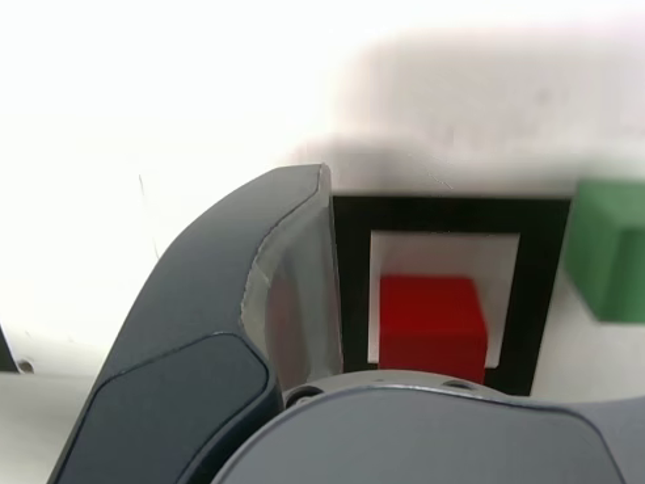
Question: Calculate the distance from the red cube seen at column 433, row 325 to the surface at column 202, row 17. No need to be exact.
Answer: As the crow flies, the red cube seen at column 433, row 325 to the surface at column 202, row 17 is 14 cm.

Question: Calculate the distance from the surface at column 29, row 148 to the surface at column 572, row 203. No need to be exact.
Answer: As the crow flies, the surface at column 29, row 148 to the surface at column 572, row 203 is 23 cm.

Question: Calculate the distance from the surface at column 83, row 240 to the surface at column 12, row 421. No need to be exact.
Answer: As the crow flies, the surface at column 83, row 240 to the surface at column 12, row 421 is 14 cm.

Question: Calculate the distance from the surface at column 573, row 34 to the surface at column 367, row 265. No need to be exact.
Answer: As the crow flies, the surface at column 573, row 34 to the surface at column 367, row 265 is 12 cm.

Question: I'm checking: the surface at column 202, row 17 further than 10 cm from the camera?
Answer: yes

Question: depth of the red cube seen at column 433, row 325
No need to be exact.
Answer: The distance between the lens and the red cube seen at column 433, row 325 is 19 cm.

